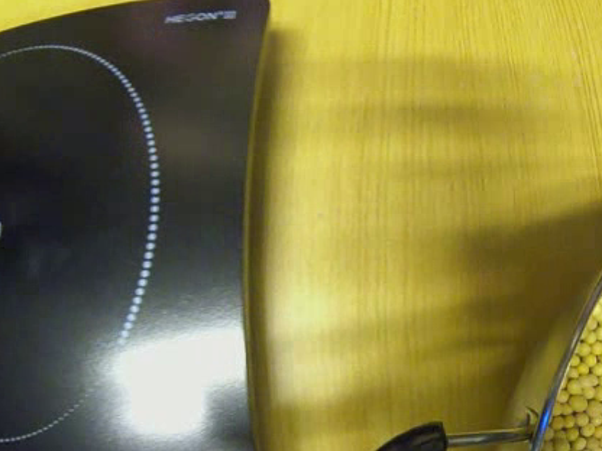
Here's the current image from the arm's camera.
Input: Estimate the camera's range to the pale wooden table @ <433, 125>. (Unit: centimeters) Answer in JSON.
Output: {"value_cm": 23.0}
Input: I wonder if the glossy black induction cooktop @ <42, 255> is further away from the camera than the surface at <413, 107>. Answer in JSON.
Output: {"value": false}
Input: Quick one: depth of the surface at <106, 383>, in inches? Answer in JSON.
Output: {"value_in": 6.1}
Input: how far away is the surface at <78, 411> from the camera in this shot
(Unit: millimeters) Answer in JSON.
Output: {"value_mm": 153}
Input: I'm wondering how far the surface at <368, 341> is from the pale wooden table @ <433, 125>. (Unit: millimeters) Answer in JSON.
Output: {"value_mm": 129}
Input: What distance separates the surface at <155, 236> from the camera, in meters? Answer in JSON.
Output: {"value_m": 0.170}
